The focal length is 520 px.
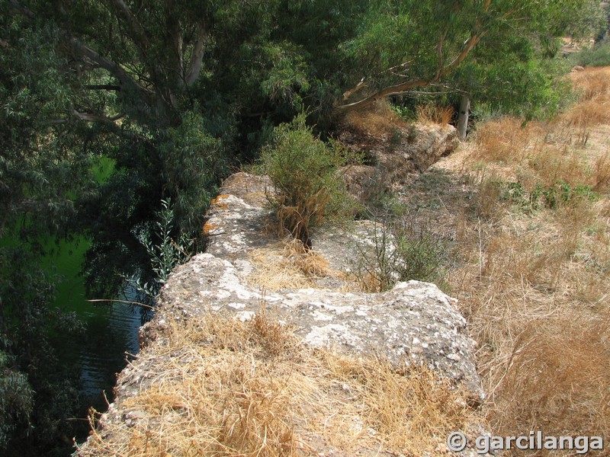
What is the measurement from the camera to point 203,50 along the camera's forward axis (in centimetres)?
999

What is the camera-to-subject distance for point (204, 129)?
25.1ft

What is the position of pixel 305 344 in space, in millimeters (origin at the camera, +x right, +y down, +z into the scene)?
(2, 657, 2914)

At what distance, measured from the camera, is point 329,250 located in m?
4.99

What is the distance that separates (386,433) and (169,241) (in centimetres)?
498

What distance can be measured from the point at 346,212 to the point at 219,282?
2.30 metres

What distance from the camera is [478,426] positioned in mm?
2562

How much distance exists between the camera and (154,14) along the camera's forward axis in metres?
8.76

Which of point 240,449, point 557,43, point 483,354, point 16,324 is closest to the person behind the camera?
point 240,449

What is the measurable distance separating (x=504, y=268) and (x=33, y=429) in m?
6.11

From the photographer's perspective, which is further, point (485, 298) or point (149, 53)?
point (149, 53)

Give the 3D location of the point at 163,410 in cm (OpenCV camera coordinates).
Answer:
(-64, 83, 234)

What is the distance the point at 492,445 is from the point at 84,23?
28.4 feet

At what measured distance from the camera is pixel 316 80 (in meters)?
8.87

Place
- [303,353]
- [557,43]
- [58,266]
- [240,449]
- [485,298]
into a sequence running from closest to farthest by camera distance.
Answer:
[240,449] < [303,353] < [485,298] < [557,43] < [58,266]

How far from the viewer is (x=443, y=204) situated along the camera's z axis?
805 cm

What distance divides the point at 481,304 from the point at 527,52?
5.17 meters

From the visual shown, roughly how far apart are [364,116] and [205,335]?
8838mm

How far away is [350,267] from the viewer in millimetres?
4652

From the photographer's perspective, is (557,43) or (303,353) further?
(557,43)

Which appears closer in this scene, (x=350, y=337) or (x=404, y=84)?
(x=350, y=337)

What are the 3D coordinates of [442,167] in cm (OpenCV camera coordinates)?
(282, -126, 1056)

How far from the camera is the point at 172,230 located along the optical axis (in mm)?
7500
